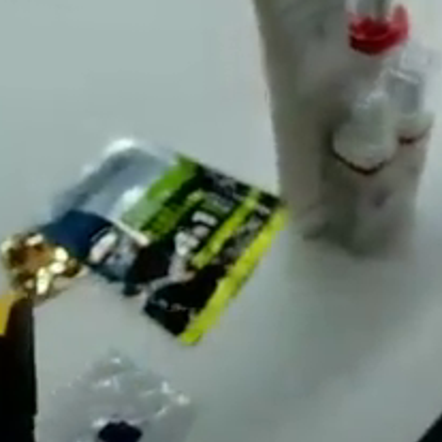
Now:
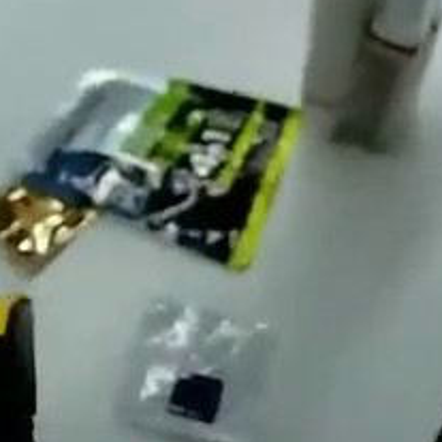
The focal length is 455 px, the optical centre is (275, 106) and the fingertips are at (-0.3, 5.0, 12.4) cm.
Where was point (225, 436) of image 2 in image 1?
out of view
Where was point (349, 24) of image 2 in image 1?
[308, 137]
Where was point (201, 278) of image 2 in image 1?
[157, 344]
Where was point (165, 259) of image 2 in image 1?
[132, 321]
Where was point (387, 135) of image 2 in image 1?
[364, 240]
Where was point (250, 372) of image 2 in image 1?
[169, 432]
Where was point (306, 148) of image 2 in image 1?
[286, 241]
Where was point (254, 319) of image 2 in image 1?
[182, 391]
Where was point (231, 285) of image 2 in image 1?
[178, 355]
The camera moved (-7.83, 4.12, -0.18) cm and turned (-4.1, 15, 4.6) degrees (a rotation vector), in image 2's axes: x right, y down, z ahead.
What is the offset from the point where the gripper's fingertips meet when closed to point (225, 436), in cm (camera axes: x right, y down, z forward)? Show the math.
Match in image 1: out of view, so can't triangulate
Depth by eye ≈ 15.7 cm
Right of the camera ≈ -2.2 cm
Down from the camera ≈ 14.2 cm
From the fingertips = (right, down, depth) − fingertips = (-2.2, 14.2, 15.7) − (-0.3, 5.0, 12.4) = (-1.9, 9.2, 3.3) cm
Between the fingers? no
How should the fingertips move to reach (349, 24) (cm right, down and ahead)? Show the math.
Match in image 1: (308, 137)
Lens distortion: small
With the camera's turn undone = (308, 137) rotated by (4.1, -15, -4.6) degrees = (189, 107)
Parallax in x = 189 − 349 = -160 px
Pixels from centre = 189 − 275 = -86 px
Depth = (focal length × move right − pixels from centre × move ahead) ÷ parallax = (455 × (-7.83) − (-86) × (-0.18)) ÷ (-160) = (-3562.65 − 15.48) ÷ (-160) = -3578.13 ÷ (-160) = 22.4 cm
Right of the camera = (x − centre x) × depth ÷ focal length = (349 − 275) × 22.4 ÷ 455 = 3.6 cm
Down from the camera = (y − centre y) × depth ÷ focal length = (24 − 106) × 22.4 ÷ 455 = -4.0 cm
From the fingertips = (right, down, depth) − fingertips = (3.6, -4.0, 22.4) − (-0.3, 5.0, 12.4) = (3.9, -9.0, 10.0) cm
Between the fingers? no
